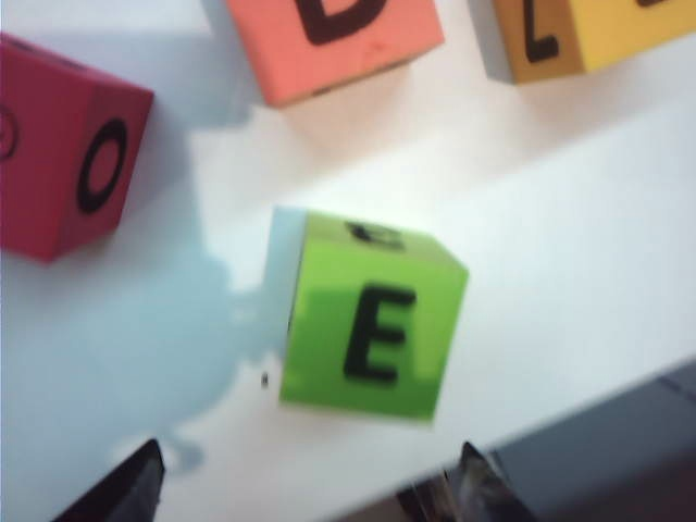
Shove the yellow cube at (555, 37) away from the lime green block at (381, 290): does it go left or right in this picture?
right
Switching this landscape shot to portrait by rotating it 90 degrees to the right, is the red block at (73, 120) above or below the lime green block at (381, 290)?
above
If the photo were read like a map with north at the top, which of the red block at (73, 120) or the lime green block at (381, 290) would be further north?
the red block
Suppose a check flags an error unless the red block at (73, 120) sits left of the gripper from the camera's view. Would the check pass?
yes
To move the yellow cube at (555, 37) closer to the middle of the picture, which way would it have to go, right or left?
left
